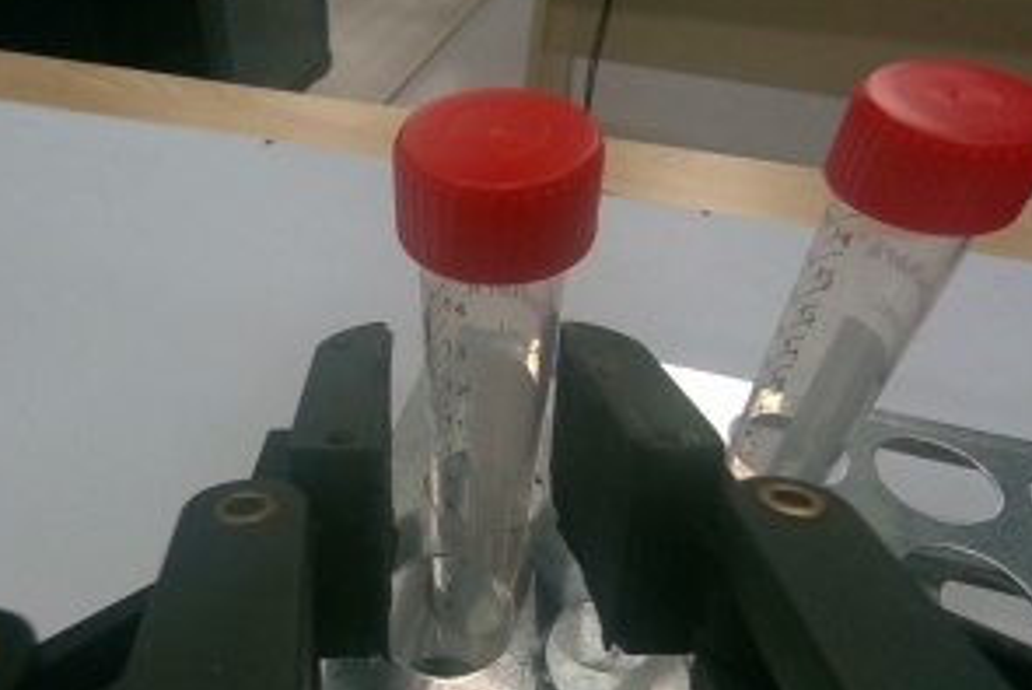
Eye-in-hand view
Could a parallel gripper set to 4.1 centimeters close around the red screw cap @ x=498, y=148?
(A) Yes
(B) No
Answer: (A) Yes
